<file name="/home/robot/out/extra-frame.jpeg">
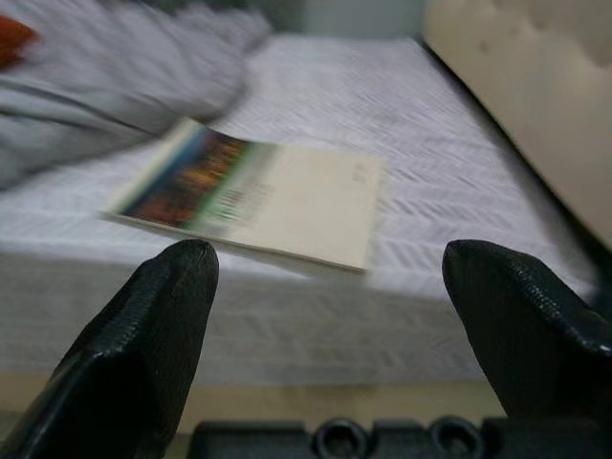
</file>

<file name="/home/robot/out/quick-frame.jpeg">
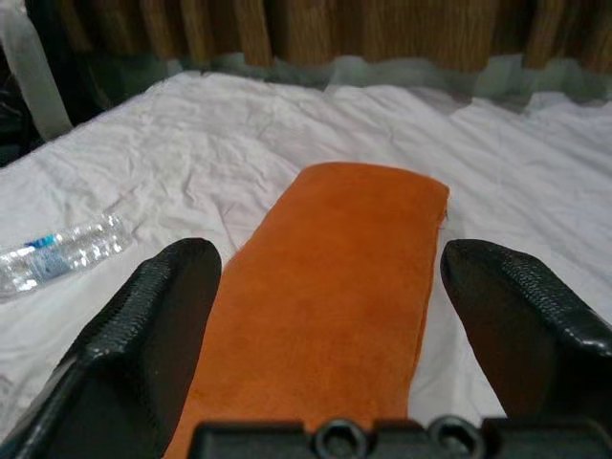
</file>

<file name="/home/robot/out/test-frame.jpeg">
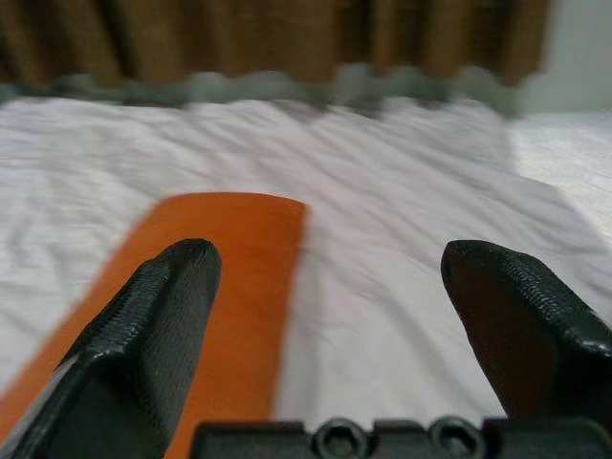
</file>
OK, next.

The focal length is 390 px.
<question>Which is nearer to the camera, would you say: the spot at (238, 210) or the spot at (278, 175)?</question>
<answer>The spot at (238, 210)</answer>
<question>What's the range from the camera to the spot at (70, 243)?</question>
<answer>22.2 inches</answer>
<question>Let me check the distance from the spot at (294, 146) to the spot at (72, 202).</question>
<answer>16.3 inches</answer>
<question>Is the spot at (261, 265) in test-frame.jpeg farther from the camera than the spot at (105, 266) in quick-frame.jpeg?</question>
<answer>No</answer>
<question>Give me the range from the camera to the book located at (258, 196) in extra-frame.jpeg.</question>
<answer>17.6 inches</answer>
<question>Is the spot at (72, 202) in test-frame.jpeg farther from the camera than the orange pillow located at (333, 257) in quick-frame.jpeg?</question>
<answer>Yes</answer>
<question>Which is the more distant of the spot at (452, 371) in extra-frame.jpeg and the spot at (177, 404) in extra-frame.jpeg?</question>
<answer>The spot at (452, 371) in extra-frame.jpeg</answer>
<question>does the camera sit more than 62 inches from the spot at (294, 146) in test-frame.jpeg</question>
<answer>No</answer>
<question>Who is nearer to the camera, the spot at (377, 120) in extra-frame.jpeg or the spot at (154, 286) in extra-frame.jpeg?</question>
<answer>The spot at (154, 286) in extra-frame.jpeg</answer>
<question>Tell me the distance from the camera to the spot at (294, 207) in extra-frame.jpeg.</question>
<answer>17.3 inches</answer>
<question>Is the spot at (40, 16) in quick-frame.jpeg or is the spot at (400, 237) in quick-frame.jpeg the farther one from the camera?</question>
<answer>The spot at (40, 16) in quick-frame.jpeg</answer>
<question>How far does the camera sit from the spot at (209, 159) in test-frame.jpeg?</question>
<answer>30.0 inches</answer>
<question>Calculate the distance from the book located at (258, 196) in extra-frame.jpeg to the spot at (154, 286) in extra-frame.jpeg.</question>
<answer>15.0 inches</answer>
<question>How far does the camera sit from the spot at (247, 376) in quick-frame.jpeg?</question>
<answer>11.0 inches</answer>
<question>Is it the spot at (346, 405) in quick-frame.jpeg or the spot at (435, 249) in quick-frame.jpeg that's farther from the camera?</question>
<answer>The spot at (435, 249) in quick-frame.jpeg</answer>
